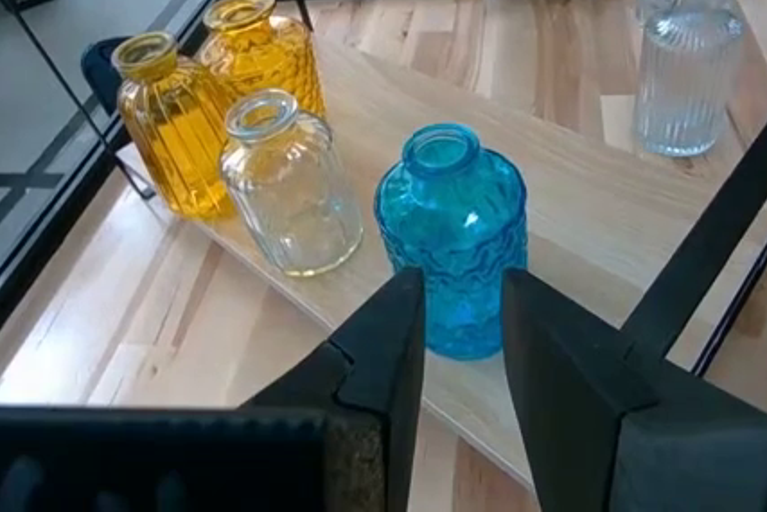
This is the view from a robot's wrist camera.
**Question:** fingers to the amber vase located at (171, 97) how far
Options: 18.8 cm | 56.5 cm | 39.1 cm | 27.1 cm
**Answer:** 27.1 cm

